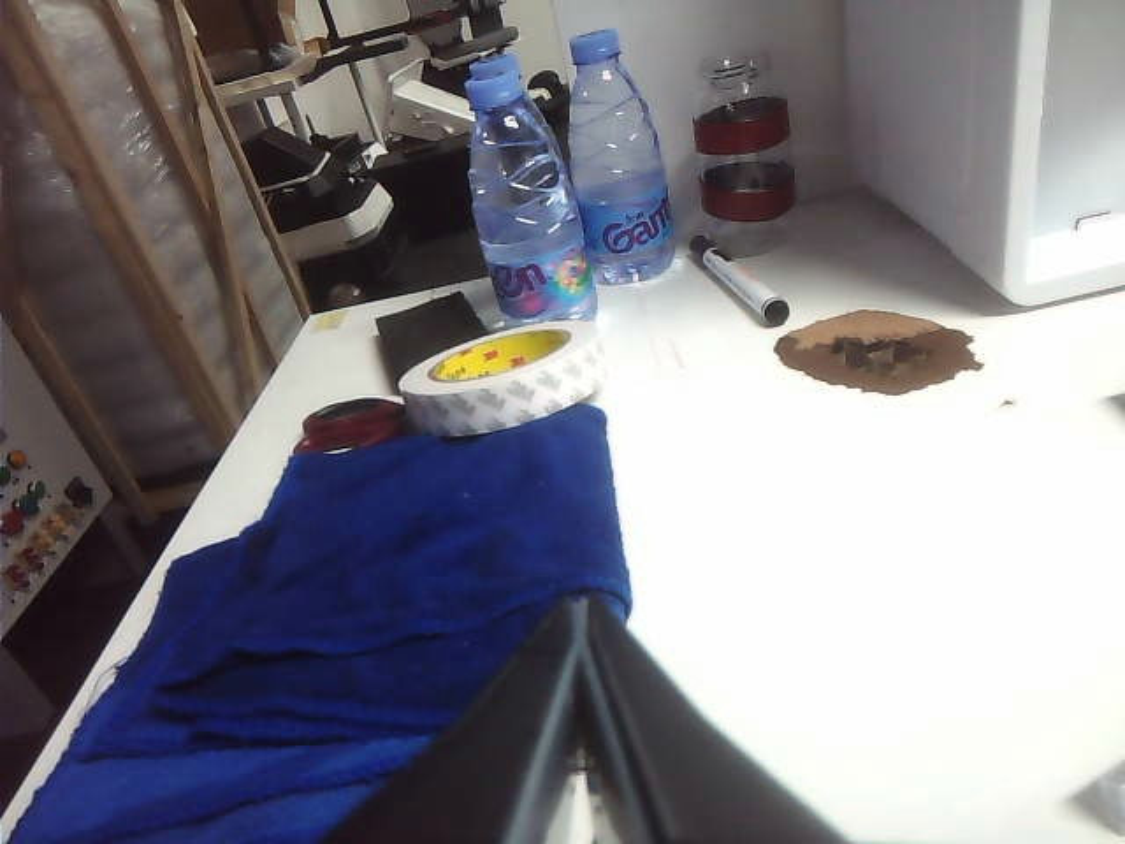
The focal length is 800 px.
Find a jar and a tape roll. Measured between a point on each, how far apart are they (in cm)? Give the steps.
Jar: pixel (747, 180), depth ≈ 56.0 cm
Tape roll: pixel (505, 378), depth ≈ 40.2 cm
Difference across the image ≈ 21.5 cm
Depth difference = 56.0 - 40.2 = 15.8 cm
Distance = √(difference across the image² + depth difference²) = √(21.5² + 15.8²) = 26.7 cm
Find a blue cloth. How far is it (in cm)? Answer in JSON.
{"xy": [313, 642], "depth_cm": 29.7}
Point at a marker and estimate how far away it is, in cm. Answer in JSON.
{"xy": [770, 308], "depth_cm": 47.1}
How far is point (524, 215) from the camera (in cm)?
49.5
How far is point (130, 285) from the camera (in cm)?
105.1
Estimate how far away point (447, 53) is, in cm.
151.6
